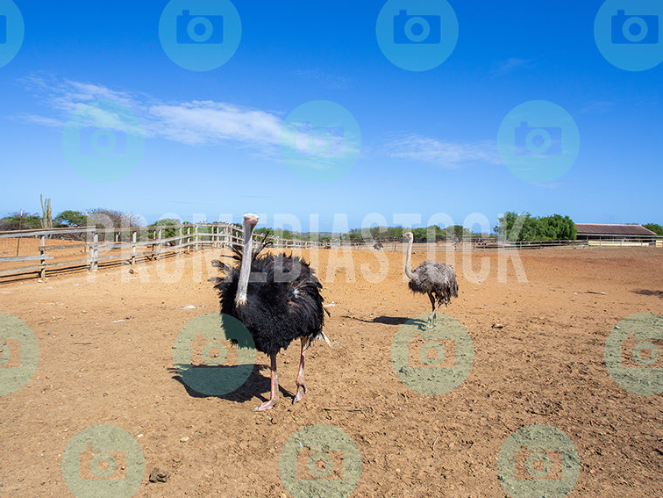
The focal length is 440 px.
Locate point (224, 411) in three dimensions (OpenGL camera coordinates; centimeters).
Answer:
(-114, -172, -454)

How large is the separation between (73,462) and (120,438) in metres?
0.44

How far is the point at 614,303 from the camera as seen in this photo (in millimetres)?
11474

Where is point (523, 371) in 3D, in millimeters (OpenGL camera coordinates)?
(2544, -1634, -5936)

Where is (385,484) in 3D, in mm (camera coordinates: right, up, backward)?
(414, -1833, -3399)

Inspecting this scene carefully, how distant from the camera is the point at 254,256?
5.19 meters

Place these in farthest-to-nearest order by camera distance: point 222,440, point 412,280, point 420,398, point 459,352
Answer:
point 412,280 → point 459,352 → point 420,398 → point 222,440

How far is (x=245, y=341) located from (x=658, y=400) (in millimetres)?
4631

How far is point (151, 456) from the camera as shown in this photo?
359 centimetres

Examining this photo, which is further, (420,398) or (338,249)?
(338,249)

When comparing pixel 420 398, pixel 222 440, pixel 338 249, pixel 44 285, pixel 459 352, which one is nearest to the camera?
pixel 222 440

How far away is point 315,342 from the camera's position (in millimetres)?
7126

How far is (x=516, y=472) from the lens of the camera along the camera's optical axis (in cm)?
362

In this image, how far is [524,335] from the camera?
7738mm

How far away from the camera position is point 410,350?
6892 millimetres

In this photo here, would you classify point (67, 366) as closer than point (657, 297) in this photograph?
Yes

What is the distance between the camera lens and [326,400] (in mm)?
4902

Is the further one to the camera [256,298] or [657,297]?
[657,297]

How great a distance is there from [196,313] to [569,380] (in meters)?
6.55

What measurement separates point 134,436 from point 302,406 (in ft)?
5.64

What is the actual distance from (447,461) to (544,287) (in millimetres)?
12303

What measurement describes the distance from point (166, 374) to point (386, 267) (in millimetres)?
14245

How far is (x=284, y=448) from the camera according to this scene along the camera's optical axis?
152 inches
